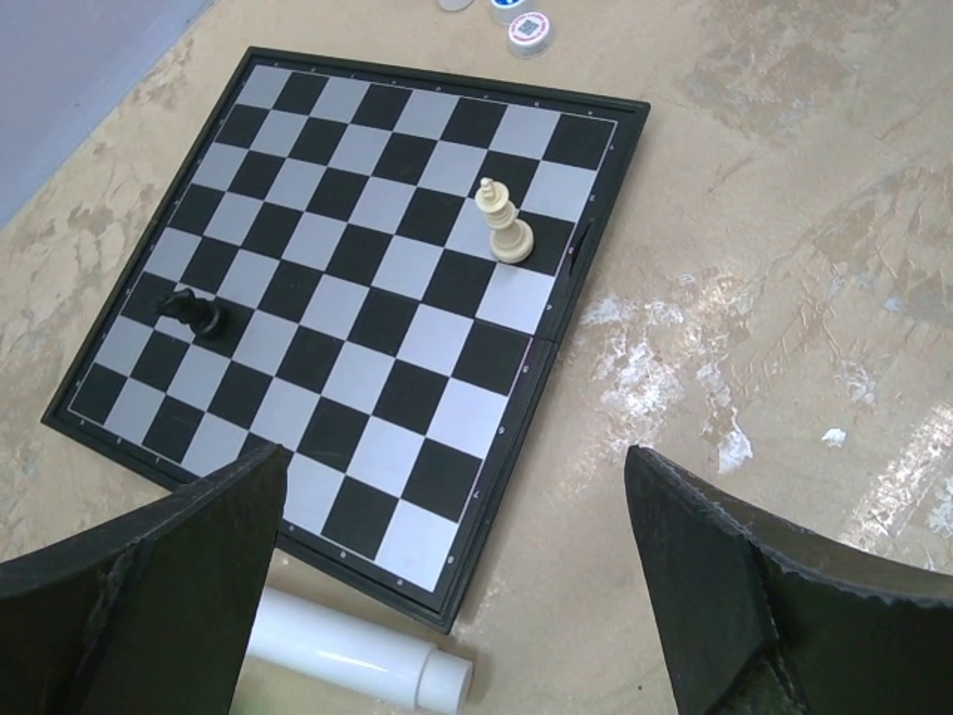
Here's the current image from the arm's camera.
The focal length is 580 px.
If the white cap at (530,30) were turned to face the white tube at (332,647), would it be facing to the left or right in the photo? Left.
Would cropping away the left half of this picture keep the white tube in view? No.
